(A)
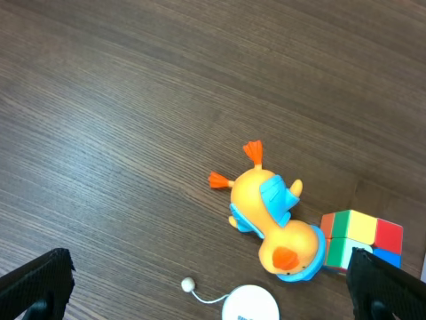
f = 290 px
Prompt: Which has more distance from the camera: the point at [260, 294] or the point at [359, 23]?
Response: The point at [359, 23].

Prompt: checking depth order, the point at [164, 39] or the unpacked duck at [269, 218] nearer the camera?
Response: The unpacked duck at [269, 218].

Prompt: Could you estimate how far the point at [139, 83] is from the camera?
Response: Around 0.308 m.

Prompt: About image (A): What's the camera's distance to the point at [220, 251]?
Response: Around 0.268 m.

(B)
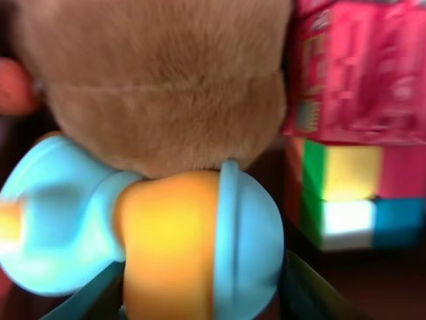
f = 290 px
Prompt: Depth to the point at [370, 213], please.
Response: Around 0.126 m.

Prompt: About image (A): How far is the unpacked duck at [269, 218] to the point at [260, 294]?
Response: Around 0.074 m.

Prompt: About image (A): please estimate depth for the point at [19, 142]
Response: Around 0.274 m.

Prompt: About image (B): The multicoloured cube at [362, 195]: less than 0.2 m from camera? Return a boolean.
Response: True

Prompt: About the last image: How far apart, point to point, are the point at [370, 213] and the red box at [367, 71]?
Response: Around 0.063 m.

